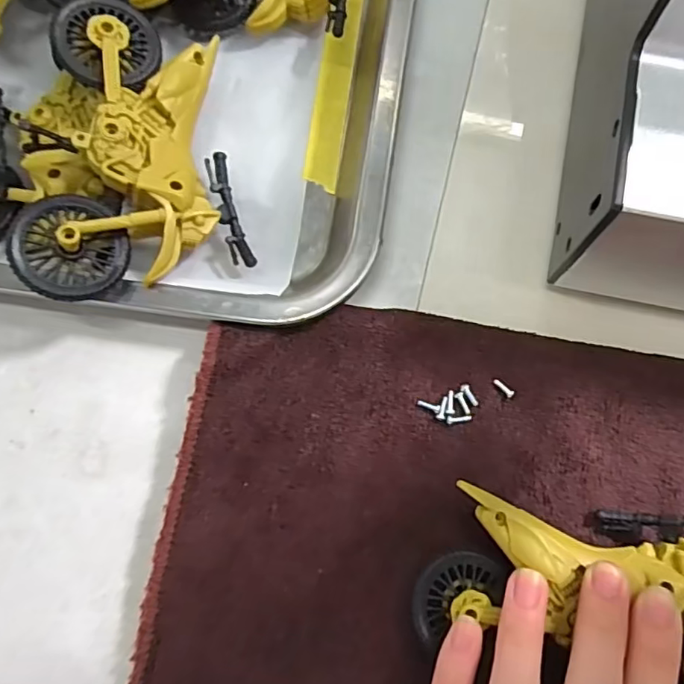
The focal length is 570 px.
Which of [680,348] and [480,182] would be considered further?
[480,182]

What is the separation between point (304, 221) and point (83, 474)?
135mm

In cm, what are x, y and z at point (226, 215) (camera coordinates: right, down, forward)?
(-4.6, -5.2, 23.9)

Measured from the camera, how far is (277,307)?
22.5cm

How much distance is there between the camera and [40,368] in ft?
0.827

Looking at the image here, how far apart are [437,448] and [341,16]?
0.625 ft

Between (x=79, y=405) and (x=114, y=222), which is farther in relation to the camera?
(x=79, y=405)

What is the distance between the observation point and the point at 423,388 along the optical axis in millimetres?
227

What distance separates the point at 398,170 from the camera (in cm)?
25.4

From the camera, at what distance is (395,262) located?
0.808 ft

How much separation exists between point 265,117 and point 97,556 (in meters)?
0.195

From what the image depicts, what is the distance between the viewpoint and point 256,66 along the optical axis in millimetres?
266

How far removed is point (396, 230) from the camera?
24.9cm

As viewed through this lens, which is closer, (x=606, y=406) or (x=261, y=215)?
(x=606, y=406)

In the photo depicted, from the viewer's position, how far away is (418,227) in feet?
0.814

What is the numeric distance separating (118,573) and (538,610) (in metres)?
0.156

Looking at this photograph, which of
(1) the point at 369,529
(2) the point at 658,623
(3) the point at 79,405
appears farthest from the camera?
(3) the point at 79,405

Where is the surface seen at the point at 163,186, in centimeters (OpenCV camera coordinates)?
(-6.6, -5.9, 22.3)

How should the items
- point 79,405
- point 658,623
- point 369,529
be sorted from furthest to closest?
point 79,405 → point 369,529 → point 658,623

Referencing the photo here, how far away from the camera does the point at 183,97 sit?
0.234 metres

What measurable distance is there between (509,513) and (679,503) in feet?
0.232

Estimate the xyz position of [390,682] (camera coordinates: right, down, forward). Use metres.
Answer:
(0.018, 0.121, 0.206)
